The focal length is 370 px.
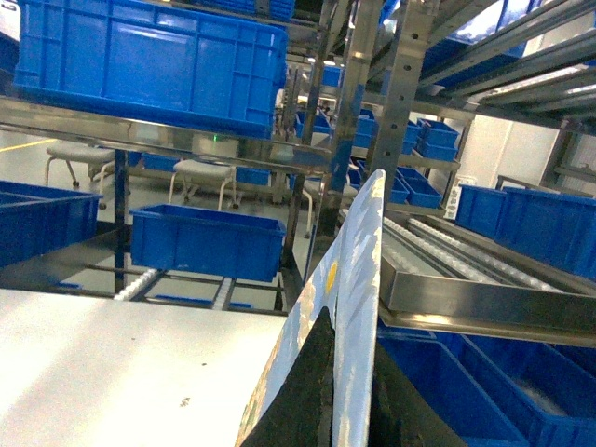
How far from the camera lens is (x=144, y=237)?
114.7 centimetres

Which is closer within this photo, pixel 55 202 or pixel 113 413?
pixel 113 413

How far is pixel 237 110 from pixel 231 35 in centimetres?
12.0

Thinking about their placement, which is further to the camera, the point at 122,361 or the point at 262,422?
the point at 122,361

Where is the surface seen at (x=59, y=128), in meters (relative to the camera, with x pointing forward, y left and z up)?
(0.608, 0.403, 0.170)

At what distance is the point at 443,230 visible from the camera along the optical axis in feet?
4.710

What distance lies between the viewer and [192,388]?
1.818 ft

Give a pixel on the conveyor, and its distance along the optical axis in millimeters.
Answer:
[466,269], 878 millimeters

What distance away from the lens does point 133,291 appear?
0.963 meters

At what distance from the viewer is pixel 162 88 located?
61.5cm

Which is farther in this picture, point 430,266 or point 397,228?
point 397,228

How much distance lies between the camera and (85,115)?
23.77 inches

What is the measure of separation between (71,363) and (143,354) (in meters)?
0.101

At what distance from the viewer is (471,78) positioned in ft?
3.855

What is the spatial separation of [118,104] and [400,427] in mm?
675

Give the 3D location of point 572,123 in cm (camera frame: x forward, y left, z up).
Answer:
(144.8, -104.2, 42.2)

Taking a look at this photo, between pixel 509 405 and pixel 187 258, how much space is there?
106.9cm

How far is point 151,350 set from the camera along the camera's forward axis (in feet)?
2.023
